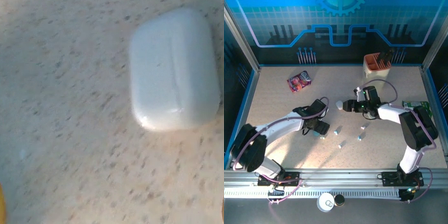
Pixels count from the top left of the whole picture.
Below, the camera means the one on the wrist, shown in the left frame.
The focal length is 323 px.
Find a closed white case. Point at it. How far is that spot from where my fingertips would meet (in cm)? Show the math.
Where the fingertips would meet: at (113, 199), depth ≈ 9.3 cm
Closed white case: at (175, 70), depth ≈ 14.9 cm
Ahead = object depth - fingertip depth = 14.9 - 9.3 = 5.6 cm
Right of the fingertips ≈ 2.9 cm
Down from the fingertips ≈ -3.9 cm
Straight-line distance = √(ahead² + right² + down²) = √(5.6² + 2.9² + (-3.9)²) = 7.4 cm
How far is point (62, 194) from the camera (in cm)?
20.1
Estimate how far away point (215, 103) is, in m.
0.143
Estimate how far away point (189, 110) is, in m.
0.142
